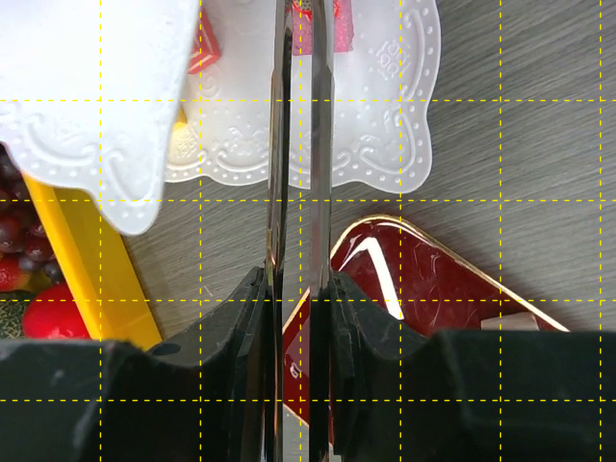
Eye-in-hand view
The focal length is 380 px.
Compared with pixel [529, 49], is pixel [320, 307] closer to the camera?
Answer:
yes
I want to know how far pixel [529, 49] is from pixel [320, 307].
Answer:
6.6 inches
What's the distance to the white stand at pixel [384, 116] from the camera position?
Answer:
8.2 inches
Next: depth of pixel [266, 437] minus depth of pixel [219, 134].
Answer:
-5.7 inches
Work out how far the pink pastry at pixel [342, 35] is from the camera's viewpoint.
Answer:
7.8 inches
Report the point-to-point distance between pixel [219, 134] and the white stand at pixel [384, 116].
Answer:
4.6 inches
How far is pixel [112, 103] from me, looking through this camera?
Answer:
4.8 inches
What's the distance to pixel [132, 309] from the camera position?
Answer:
12.6 inches
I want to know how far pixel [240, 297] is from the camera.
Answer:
4.3 inches
